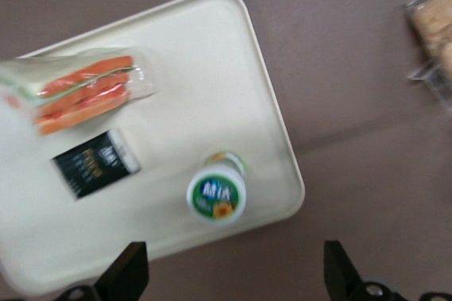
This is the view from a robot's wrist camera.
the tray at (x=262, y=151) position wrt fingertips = Right 0.014 m / up 0.013 m / forward 0.207 m
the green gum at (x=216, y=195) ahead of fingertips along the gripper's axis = 0.110 m
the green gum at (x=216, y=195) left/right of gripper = Left
